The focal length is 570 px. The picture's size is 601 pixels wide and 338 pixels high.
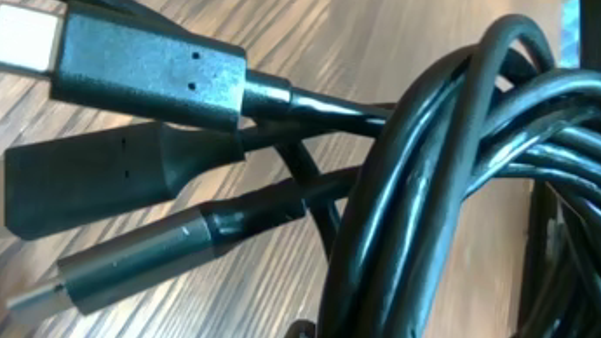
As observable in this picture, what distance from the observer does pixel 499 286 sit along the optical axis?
1.422 feet

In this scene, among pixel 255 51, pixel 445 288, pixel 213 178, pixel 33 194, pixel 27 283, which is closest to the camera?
pixel 33 194

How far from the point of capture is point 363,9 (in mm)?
326

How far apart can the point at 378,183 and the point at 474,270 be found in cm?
34.8

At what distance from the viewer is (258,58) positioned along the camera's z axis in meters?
0.24

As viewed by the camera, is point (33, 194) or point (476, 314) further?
point (476, 314)

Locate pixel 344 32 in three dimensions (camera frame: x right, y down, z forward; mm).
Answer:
(24, -74, 304)

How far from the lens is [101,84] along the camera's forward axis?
89 millimetres

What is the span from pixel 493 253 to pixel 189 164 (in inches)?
14.77

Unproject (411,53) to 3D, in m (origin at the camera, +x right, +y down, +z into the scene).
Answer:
(0.075, -0.077, 0.370)

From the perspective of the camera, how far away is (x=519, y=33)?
0.308 feet

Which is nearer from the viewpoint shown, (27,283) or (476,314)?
(27,283)

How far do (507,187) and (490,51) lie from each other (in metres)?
0.42

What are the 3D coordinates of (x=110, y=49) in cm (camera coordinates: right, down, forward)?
(-2.8, -1.8, 8.8)

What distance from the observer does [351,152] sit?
0.30m

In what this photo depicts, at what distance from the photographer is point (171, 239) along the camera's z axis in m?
0.11

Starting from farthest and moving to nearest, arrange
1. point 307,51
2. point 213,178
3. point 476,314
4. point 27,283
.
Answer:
point 476,314 > point 307,51 > point 213,178 > point 27,283

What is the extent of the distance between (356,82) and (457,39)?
0.17m

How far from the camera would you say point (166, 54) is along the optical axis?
0.298 feet

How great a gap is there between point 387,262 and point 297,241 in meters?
0.17

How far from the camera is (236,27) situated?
237 mm

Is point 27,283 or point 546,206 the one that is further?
point 546,206

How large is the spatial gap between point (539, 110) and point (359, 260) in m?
0.05
